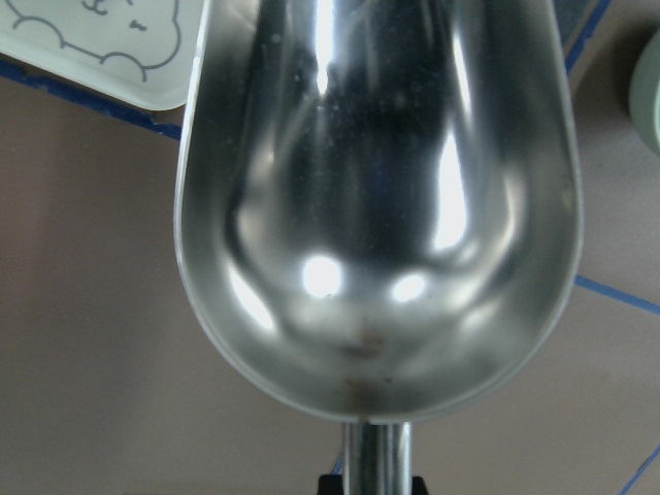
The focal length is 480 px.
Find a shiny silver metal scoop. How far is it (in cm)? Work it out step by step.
Position in the image: (378, 224)
Opposite edges: (175, 212), (580, 212)
Size in pixels = 580 - 175 = 405 px
Physical size ~ 12.0 cm
Depth = focal length * physical size / size in pixels = 480 * 12.0 / 405 = 14.2 cm
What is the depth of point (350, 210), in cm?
13.8
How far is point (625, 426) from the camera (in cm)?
56.0
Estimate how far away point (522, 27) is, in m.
0.142
